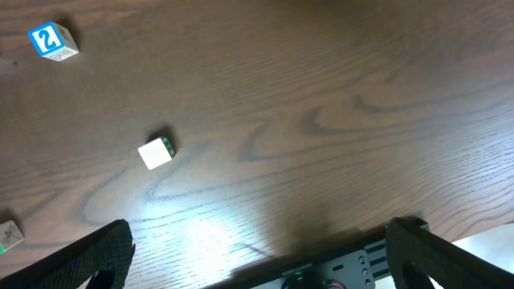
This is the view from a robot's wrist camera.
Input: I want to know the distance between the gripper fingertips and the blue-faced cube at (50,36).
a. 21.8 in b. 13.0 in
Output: b
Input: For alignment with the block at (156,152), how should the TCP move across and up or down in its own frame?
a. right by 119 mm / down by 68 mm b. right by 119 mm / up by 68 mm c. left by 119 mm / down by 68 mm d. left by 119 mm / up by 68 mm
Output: c
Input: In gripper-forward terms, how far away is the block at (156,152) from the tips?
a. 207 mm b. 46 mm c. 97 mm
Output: a
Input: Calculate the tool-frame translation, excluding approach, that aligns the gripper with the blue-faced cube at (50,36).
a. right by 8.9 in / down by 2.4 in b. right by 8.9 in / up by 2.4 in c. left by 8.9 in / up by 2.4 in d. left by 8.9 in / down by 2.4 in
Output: c
